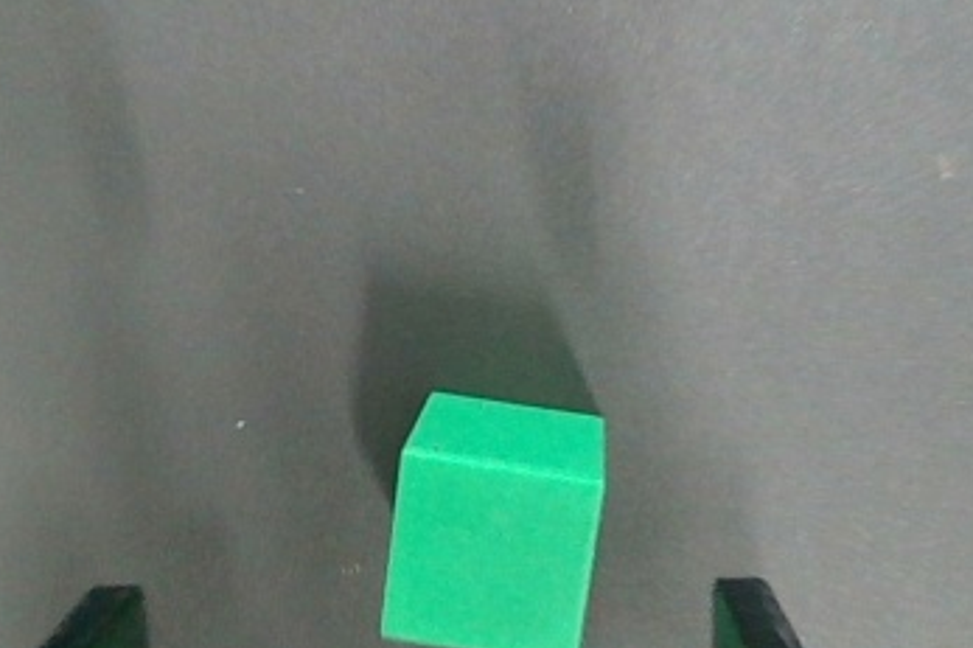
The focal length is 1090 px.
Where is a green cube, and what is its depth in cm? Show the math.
Pixel: (494, 528)
Endpoints: (394, 516), (597, 544)
Apparent span = sqrt((597 - 394)^2 + (544 - 516)^2) = 205 px
True span: about 3.5 cm
Depth = focal length * true span / apparent span = 1090 * 3.5 / 205 = 18.6 cm
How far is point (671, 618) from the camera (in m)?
0.220
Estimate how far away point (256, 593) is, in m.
0.227
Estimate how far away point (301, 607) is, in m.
0.227
